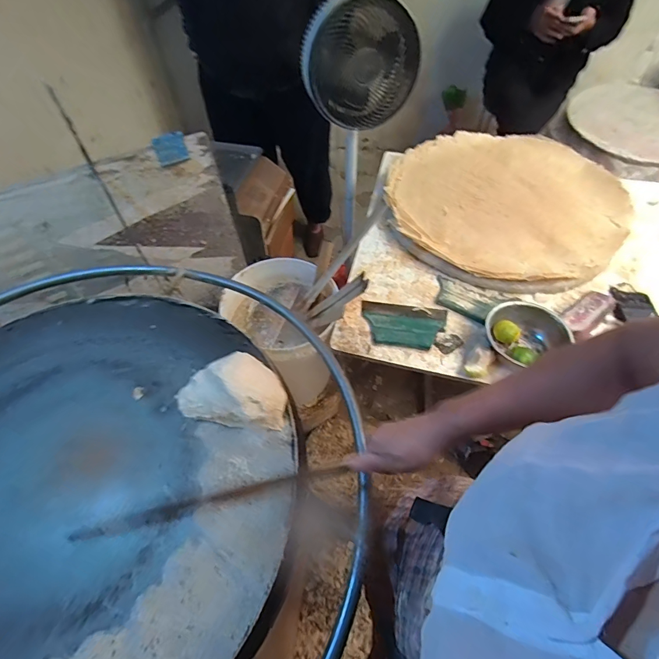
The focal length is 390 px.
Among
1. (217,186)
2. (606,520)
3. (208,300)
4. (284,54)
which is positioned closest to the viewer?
(606,520)

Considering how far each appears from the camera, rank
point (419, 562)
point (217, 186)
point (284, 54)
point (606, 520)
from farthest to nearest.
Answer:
point (284, 54)
point (217, 186)
point (419, 562)
point (606, 520)

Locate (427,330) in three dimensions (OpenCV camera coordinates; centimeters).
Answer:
(21.8, 0.3, 86.1)

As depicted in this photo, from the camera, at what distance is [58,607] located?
0.43 metres

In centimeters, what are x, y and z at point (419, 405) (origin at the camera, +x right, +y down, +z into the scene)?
(34.0, 28.8, 147.5)

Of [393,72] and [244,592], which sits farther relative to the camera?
[393,72]

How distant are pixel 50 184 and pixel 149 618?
0.79 meters

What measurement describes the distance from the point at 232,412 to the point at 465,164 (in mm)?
1027

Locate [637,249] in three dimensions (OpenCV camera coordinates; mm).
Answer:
(789, -206, 1007)

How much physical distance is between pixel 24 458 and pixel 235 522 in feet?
1.00

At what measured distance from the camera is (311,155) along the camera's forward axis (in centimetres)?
167.1

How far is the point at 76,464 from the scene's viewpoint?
0.52 metres

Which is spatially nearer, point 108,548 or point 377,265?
point 108,548

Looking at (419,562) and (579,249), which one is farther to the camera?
(579,249)

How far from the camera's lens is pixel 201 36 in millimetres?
1354

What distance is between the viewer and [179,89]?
1.43 meters

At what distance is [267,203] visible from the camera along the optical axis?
1.43 m

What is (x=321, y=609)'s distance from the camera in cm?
112.9

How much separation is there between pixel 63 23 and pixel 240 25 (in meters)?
0.54

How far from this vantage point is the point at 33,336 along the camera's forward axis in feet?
2.15

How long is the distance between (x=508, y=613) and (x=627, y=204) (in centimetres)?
116.1

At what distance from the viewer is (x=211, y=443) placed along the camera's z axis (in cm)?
54.6

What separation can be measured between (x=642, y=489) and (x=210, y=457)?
0.48 m
